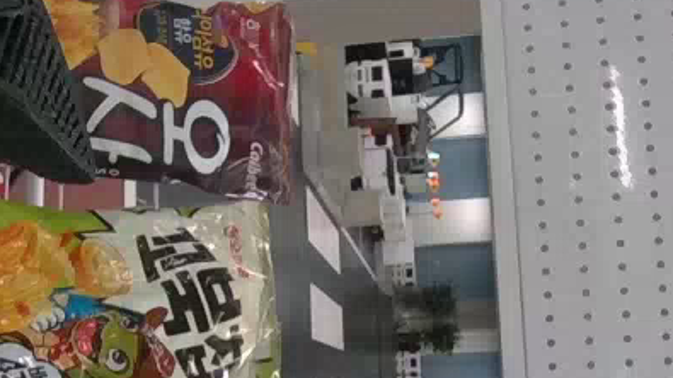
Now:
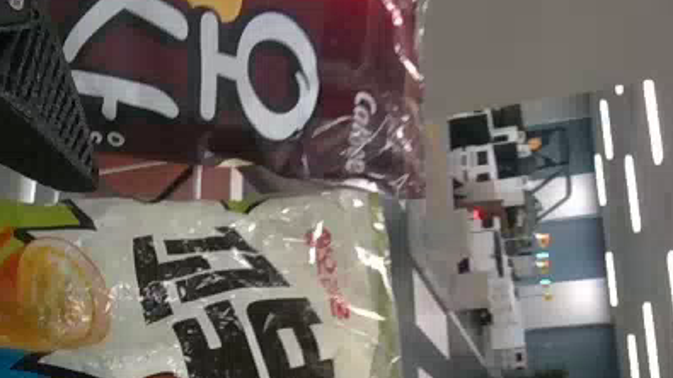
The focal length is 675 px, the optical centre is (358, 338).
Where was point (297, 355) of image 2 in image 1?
[222, 297]
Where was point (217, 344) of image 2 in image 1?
[183, 292]
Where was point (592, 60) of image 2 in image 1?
[470, 6]
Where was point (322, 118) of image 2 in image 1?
[232, 159]
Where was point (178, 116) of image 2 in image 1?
[151, 162]
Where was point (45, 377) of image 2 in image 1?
[105, 309]
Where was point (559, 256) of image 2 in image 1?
[450, 175]
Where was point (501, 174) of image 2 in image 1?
[396, 91]
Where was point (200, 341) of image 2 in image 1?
[175, 291]
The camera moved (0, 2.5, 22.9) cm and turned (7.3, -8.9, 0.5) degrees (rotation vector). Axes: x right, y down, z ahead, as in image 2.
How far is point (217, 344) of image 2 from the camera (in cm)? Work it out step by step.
Match in image 1: (183, 292)
Lens distortion: small
With the camera's turn undone = (183, 292) rotated by (-7.3, 8.9, -0.5) degrees = (292, 379)
Parallax in x = 292 - 217 = 75 px
Pixels from centre = 292 - 358 = -66 px
Depth = (focal length * move right - pixels from centre * move ahead) / parallax = (675 * 0 - (-66) * 22.9) / 75 = (0 - (-1511.4)) / 75 = 1511.4 / 75 = 20.2 cm
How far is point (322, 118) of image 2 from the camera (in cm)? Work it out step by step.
Match in image 1: (232, 159)
Lens distortion: small
With the camera's turn undone = (232, 159) rotated by (-7.3, 8.9, -0.5) degrees = (339, 251)
Parallax in y = 251 - 118 = 133 px
Pixels from centre = 251 - 338 = -87 px
Depth = (focal length * move down - pixels from centre * move ahead) / parallax = (675 * 2.5 - (-87) * 22.9) / 133 = (1687.5 - (-1992.3)) / 133 = 3679.8 / 133 = 27.7 cm
